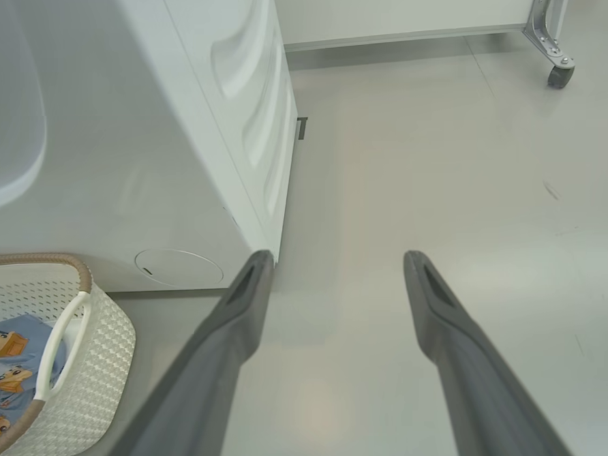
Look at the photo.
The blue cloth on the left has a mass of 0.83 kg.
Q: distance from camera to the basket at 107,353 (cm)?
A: 40.7 centimetres
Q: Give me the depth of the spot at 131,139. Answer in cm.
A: 27.4 centimetres
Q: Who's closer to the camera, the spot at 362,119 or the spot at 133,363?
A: the spot at 133,363
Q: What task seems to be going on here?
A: Handling laundry
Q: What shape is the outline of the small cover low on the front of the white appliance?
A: Oval
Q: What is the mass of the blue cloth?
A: The blue cloth has a mass of 0.83 kg.
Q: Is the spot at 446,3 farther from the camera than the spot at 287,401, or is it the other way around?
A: the spot at 446,3
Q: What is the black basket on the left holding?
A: The basket is white with a brown rim, not black, and it holds a blue patterned cloth.
